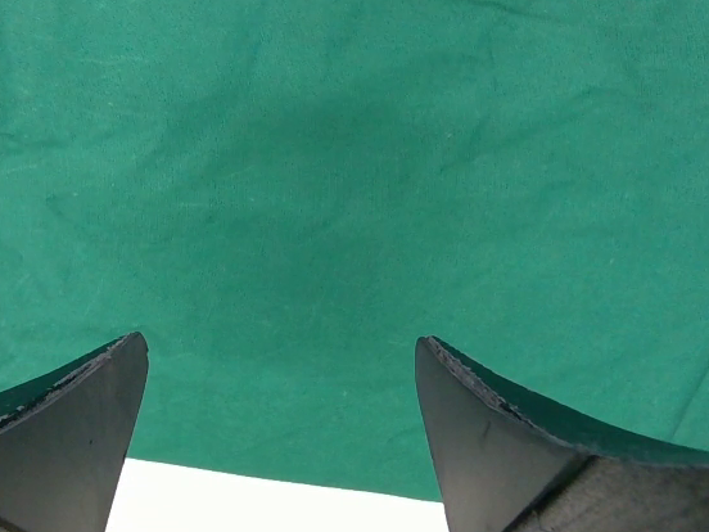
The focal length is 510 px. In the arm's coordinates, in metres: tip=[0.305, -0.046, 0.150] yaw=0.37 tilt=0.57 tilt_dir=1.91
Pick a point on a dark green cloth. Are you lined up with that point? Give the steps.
Dark green cloth: at (289, 175)
Going straight down, the gripper lands at: (289, 242)
Error right in the picture ≈ 0.001 m
Error up in the picture ≈ 0.035 m
Picture right, in the arm's axes = (cos(yaw), sin(yaw)) = (cos(0.37), sin(0.37)) = (0.932, 0.362)
Picture up, in the arm's axes = (-sin(yaw), cos(yaw)) = (-0.362, 0.932)
Move = error right × picture right + error up × picture up = 0.001 × (0.932, 0.362) + 0.035 × (-0.362, 0.932) = (-0.012, 0.033) m
Target = tip + move = (0.305, -0.046) + (-0.012, 0.033) = (0.293, -0.013) m
Length of the move = √((-0.012)² + 0.033²) = 0.035 m
Lined up (within 0.02 m)? 0.035 ≥ 0.02, so no
